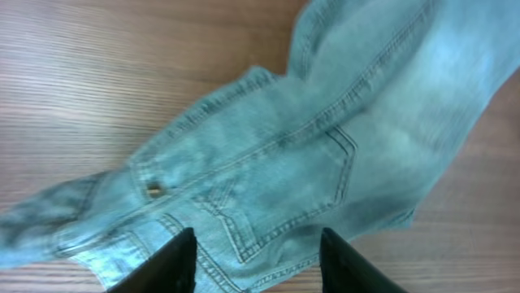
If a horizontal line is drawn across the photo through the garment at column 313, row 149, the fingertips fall below it.
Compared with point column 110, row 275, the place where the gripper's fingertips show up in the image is higher.
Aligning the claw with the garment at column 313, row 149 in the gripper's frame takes 5.2 cm to the right and 4.3 cm down.
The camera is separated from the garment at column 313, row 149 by 25.8 cm.
